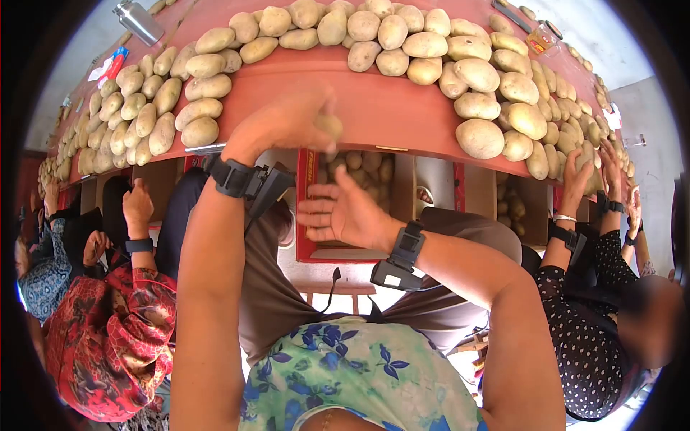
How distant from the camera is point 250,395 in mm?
151

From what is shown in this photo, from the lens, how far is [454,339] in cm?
34.1

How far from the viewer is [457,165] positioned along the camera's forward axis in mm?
720

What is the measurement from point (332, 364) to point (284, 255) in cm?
55.8

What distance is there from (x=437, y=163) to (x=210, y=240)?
737 millimetres

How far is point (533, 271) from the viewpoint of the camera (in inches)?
12.23

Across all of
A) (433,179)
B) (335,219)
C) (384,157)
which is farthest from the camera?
(433,179)

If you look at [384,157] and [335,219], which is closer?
[335,219]

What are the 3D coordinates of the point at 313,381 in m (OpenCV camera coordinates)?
(-0.043, 0.165, 0.197)

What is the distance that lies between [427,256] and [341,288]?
48.1cm

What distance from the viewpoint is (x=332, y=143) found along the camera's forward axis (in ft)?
0.903

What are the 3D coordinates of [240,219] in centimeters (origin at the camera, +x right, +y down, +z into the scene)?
(-13.2, -1.2, 23.5)

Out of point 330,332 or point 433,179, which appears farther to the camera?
point 433,179

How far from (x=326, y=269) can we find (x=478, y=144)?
0.603 meters

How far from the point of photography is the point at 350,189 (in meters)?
0.306

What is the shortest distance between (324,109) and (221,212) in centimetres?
18.7

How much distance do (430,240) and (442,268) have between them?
4.1cm

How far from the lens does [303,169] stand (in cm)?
49.1

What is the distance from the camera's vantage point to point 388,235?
30.0 centimetres

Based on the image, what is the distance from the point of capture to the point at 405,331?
0.273 m

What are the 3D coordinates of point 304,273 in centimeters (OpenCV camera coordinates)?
(-16.4, 14.8, 73.0)

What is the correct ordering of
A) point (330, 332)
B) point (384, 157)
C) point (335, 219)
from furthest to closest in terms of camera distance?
point (384, 157), point (335, 219), point (330, 332)
